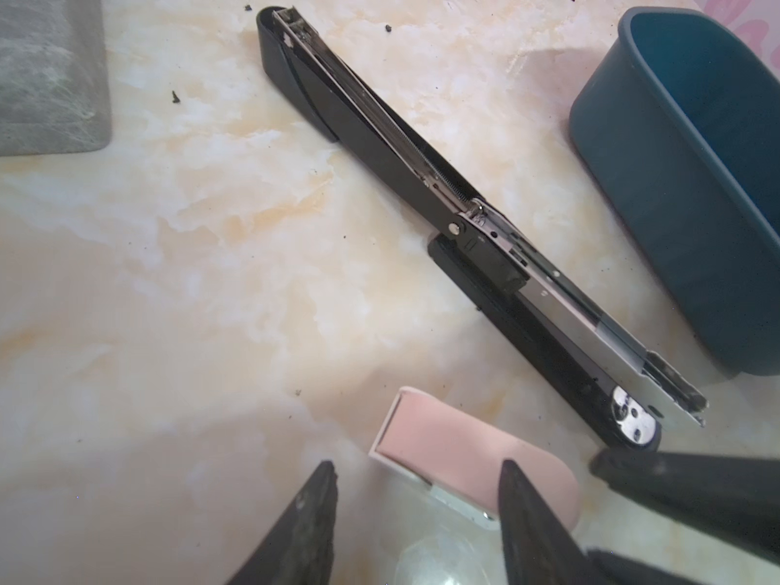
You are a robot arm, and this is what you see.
### For the grey speckled block located at <32, 47> to end up at the long black stapler, does it shift right or left?
right

### Would 3 centimeters of travel straight ahead put the fingertips further forward than the long black stapler?
no

